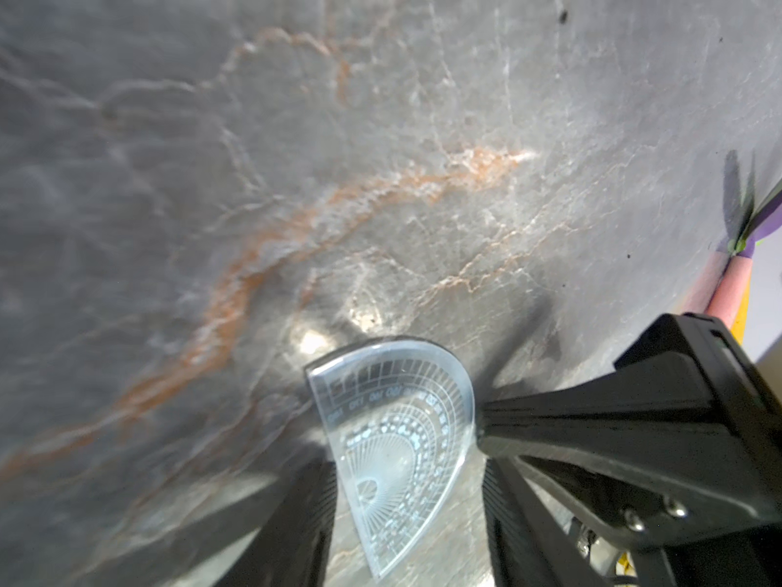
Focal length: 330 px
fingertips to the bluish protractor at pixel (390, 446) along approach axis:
15 millimeters.
